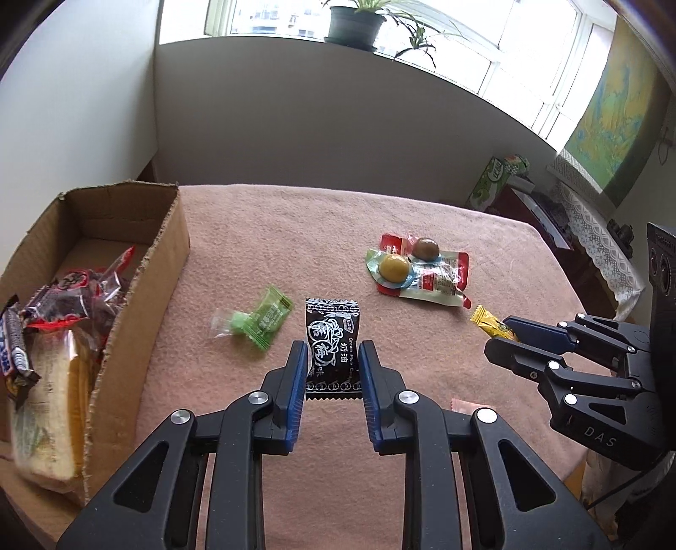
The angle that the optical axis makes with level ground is 48°.
